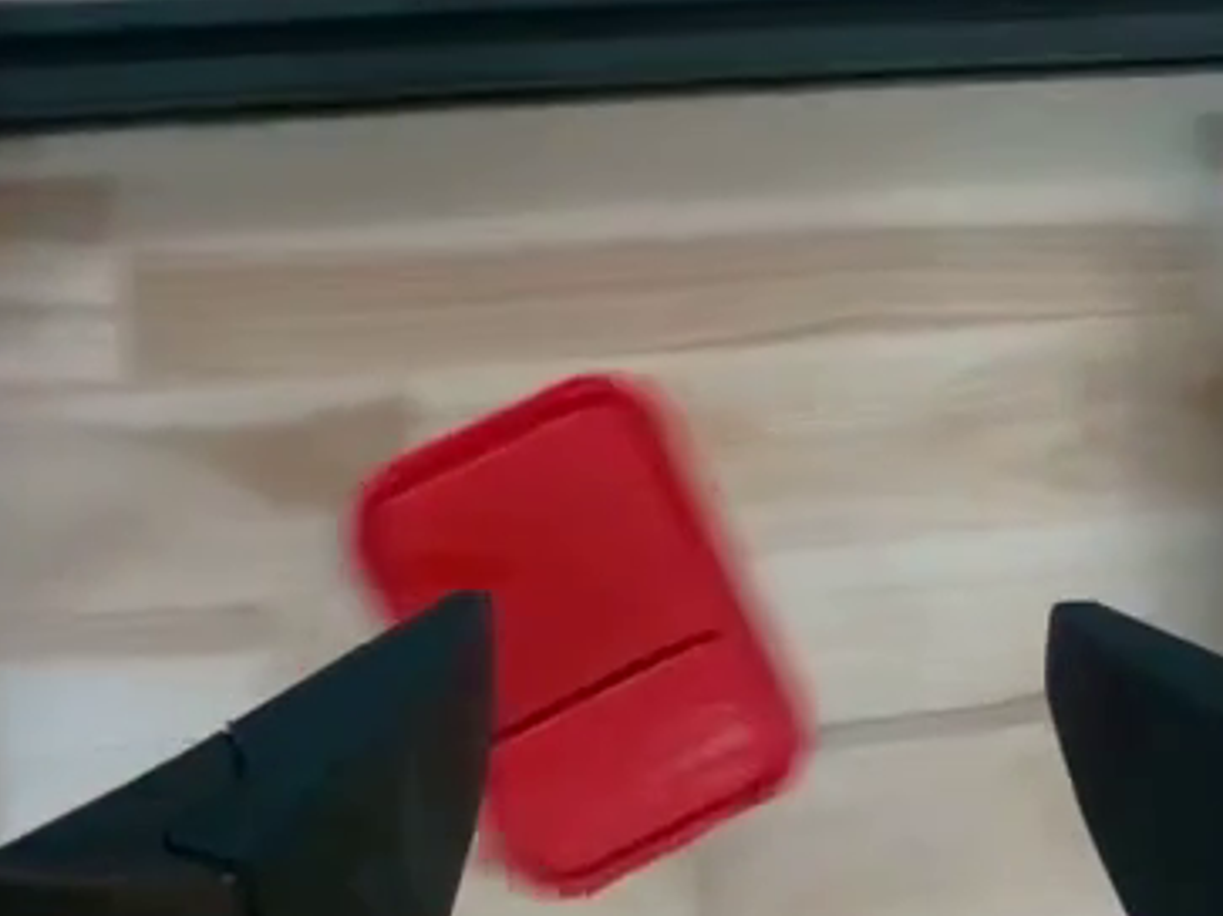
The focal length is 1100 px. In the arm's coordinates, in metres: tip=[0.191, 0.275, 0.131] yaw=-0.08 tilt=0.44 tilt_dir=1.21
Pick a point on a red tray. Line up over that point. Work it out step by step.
Red tray: at (537, 510)
Spot straight below the gripper: (713, 614)
Offset right in the image ≈ -0.024 m
Offset up in the image ≈ 0.014 m
Image right, in the arm's axes = (cos(yaw), sin(yaw)) = (cos(-0.08), sin(-0.08)) = (0.997, -0.080)
Image up, in the arm's axes = (-sin(yaw), cos(yaw)) = (0.080, 0.997)
Move = offset right × image right + offset up × image up = -0.024 × (0.997, -0.080) + 0.014 × (0.080, 0.997) = (-0.023, 0.016) m
New position = tip + move = (0.191, 0.275) + (-0.023, 0.016) = (0.168, 0.291) m
Distance to move = √((-0.023)² + 0.016²) = 0.028 m
Lined up to begin with (within 0.02 m)? 0.028 ≥ 0.02, so no
